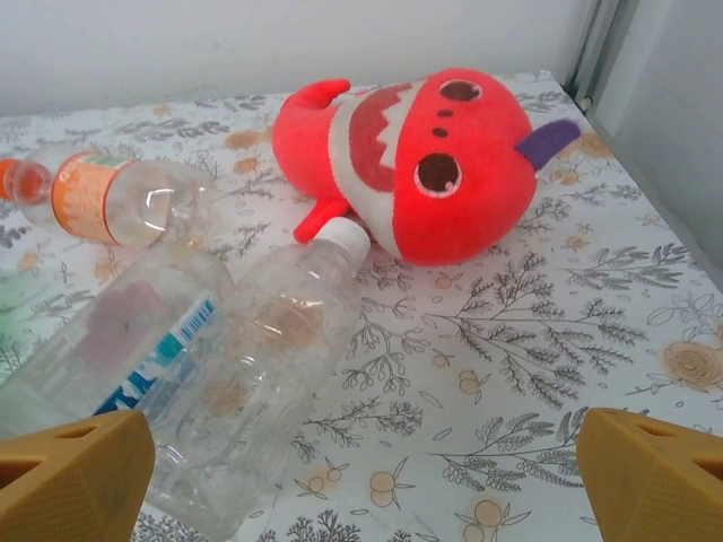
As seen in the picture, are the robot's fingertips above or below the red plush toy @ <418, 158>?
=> Below.
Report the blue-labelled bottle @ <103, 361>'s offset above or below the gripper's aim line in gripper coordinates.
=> Down by 5 centimeters.
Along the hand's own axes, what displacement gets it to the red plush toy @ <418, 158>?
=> Right by 3 centimeters, then up by 2 centimeters, then forward by 16 centimeters.
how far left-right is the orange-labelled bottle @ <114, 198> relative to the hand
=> Left by 15 centimeters.
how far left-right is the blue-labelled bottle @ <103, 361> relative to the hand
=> Left by 12 centimeters.
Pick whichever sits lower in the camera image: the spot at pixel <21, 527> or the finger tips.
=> The spot at pixel <21, 527>.
